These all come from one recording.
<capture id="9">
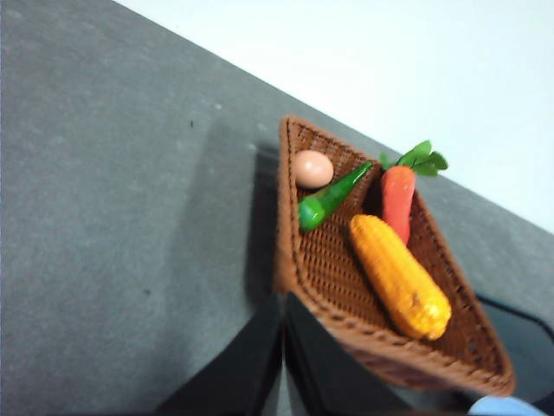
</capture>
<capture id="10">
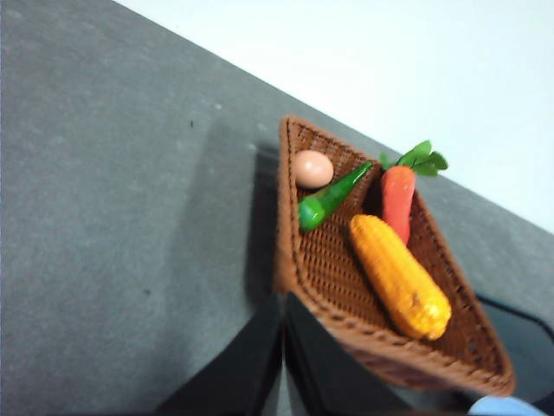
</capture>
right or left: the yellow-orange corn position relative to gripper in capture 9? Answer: right
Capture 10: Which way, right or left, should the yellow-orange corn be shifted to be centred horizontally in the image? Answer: left
